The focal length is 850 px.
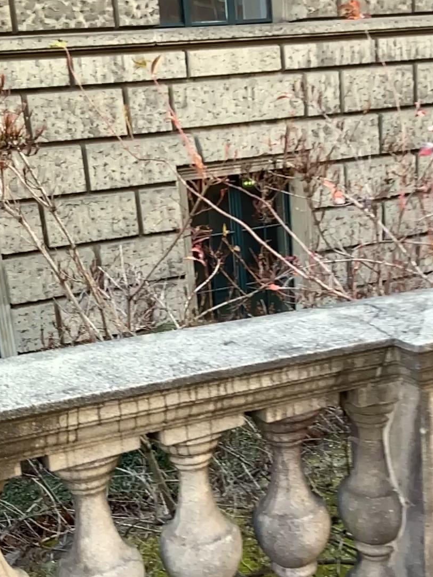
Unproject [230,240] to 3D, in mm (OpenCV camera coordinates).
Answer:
(47, -155, 2797)

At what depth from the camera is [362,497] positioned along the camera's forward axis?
2191 mm

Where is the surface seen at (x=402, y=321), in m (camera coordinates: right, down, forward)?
(0.44, 0.08, 2.00)

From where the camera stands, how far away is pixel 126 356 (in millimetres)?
1817

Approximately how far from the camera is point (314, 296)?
245 centimetres

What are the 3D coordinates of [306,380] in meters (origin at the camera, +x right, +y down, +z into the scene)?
(0.20, 0.21, 1.90)

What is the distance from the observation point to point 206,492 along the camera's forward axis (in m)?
1.99

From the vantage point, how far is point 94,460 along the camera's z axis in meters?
1.80

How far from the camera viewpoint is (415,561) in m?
2.14

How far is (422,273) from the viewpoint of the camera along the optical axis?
2324mm

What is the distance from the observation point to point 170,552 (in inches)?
77.1

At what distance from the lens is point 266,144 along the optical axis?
10.6ft

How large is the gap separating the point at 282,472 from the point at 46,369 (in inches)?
26.0
